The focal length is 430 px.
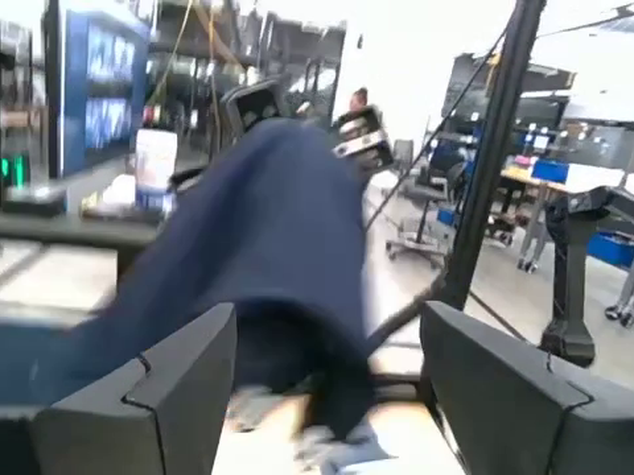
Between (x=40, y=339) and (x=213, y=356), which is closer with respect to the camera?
(x=213, y=356)

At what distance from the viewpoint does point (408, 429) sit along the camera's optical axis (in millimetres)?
725

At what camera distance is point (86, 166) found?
995 millimetres

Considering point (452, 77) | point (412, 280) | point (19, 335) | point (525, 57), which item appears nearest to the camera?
point (19, 335)

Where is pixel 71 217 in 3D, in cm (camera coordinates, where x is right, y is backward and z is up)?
(-61.8, -103.1, 5.2)

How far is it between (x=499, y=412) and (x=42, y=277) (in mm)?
3218

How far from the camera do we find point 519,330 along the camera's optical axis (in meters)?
3.333

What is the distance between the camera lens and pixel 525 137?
17.997 feet

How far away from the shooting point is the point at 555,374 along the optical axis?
0.069m

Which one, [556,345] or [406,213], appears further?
[406,213]

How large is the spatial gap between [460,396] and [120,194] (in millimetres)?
1256

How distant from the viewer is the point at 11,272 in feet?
8.755

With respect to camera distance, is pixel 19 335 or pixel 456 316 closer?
pixel 456 316

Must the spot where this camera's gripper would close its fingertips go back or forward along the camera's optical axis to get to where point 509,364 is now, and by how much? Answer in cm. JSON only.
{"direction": "back", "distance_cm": 3.7}

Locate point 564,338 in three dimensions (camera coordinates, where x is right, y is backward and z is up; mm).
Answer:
(444, -796, -182)

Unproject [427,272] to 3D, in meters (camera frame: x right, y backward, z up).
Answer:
(1.092, -4.363, -0.351)

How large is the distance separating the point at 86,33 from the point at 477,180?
0.867 meters

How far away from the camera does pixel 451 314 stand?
0.098 meters

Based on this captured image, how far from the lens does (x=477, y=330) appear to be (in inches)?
3.45

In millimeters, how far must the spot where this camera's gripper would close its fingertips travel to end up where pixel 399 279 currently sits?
3980

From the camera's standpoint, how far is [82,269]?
2.907 m

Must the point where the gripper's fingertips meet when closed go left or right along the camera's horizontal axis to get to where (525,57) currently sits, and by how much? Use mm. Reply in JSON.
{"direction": "right", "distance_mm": 301}

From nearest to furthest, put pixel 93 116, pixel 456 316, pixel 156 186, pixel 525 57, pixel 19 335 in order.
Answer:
pixel 456 316 → pixel 19 335 → pixel 525 57 → pixel 93 116 → pixel 156 186

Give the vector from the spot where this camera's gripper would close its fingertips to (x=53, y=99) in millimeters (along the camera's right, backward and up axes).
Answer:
(-536, -716, 300)

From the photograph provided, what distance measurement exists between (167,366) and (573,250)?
80.9 centimetres

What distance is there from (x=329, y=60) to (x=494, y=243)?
3187mm

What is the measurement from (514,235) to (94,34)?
573.4cm
